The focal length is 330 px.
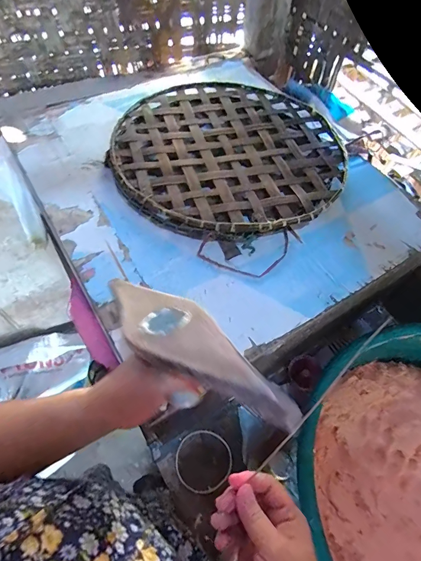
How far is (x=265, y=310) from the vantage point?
424 mm

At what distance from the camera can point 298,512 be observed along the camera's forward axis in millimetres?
291

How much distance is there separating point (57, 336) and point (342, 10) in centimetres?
138.9

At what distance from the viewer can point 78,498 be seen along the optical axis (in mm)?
267

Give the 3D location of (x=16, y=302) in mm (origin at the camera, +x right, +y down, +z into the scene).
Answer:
(-678, 77, 1157)

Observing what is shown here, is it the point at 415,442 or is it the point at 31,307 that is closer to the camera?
the point at 415,442

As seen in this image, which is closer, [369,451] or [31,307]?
[369,451]

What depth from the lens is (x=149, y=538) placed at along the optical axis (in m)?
0.276

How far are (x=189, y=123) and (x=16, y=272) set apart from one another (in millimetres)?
773

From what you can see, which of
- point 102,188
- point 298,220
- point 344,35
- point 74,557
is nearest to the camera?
point 74,557

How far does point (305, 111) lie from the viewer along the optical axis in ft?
2.063

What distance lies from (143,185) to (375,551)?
0.574 metres

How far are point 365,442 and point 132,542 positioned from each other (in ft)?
1.217

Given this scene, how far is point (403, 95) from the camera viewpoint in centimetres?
90.2

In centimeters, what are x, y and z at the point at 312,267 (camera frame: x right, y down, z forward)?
(14.2, -1.8, 46.0)

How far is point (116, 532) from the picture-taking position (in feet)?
0.851

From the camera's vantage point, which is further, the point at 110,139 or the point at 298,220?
the point at 110,139

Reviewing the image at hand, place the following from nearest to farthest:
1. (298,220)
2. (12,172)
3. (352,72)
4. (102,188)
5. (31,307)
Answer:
(298,220) < (102,188) < (12,172) < (352,72) < (31,307)

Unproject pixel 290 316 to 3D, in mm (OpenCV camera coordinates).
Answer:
(101, 45, 419)

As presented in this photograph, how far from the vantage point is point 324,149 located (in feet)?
1.860

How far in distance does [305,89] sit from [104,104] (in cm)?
58.3

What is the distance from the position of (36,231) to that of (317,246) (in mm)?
677

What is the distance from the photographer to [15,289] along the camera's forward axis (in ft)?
3.632
